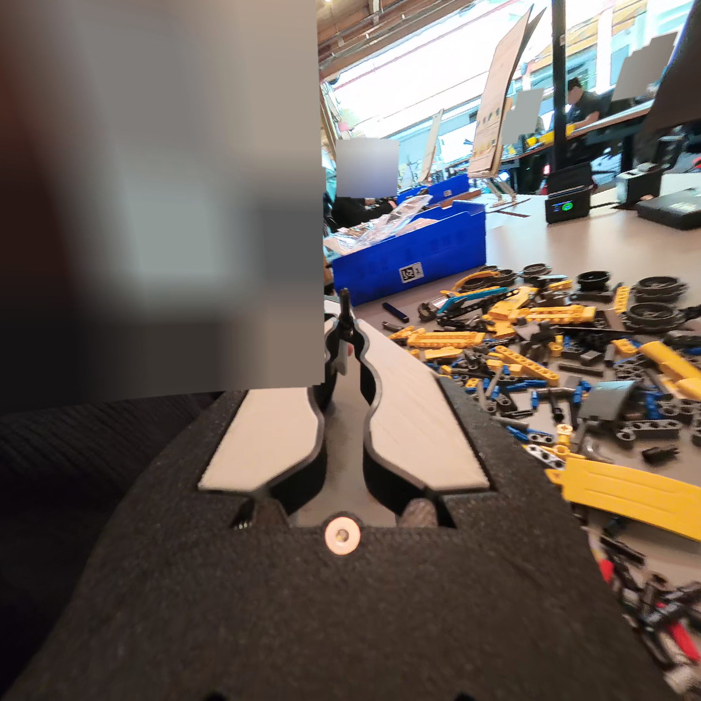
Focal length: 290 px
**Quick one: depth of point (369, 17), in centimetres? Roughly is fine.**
Around 440 centimetres.

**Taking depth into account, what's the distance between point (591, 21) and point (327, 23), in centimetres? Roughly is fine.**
It comes to 402 centimetres.

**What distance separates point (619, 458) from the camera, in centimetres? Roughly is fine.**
It's 18 centimetres away.

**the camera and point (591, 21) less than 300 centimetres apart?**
no

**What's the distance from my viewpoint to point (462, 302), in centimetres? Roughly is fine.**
About 41 centimetres from the camera.

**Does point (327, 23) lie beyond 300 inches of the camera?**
no

